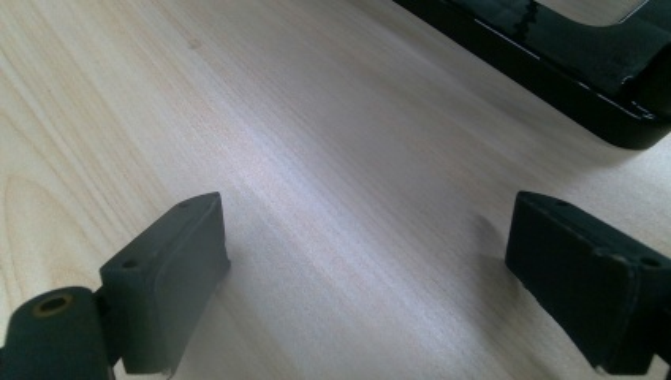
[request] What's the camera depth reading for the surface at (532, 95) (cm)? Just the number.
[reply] 12.9
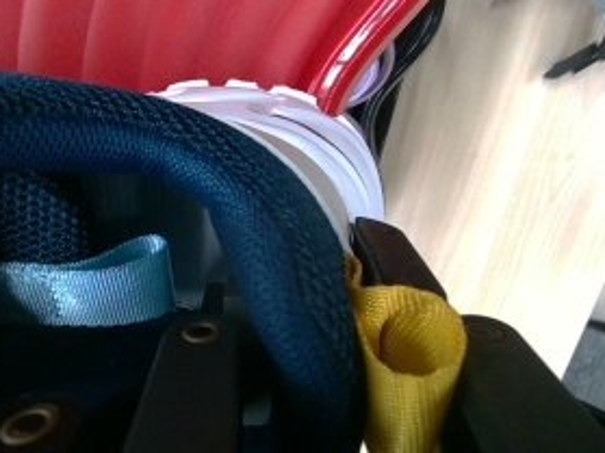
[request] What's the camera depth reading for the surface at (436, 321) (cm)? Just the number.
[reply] 7.4
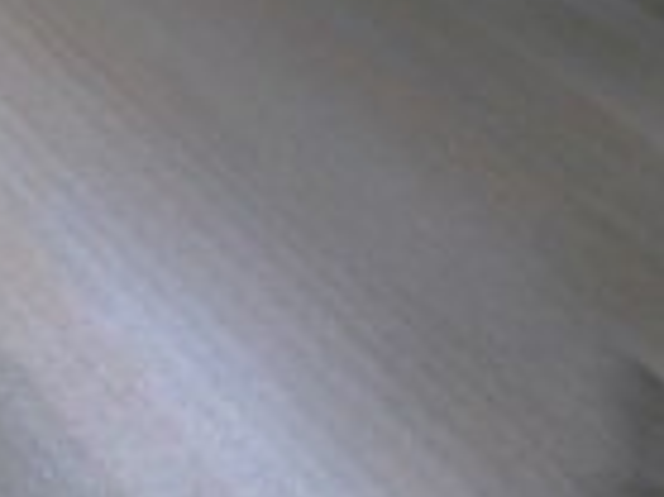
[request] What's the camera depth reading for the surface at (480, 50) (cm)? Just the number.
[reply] 13.2
